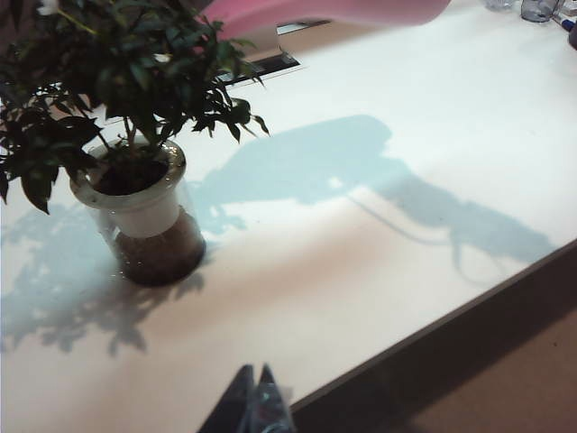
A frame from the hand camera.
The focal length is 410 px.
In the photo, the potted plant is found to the left of the gripper.
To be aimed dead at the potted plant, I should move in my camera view up.
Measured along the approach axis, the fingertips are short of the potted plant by 27.7 cm.
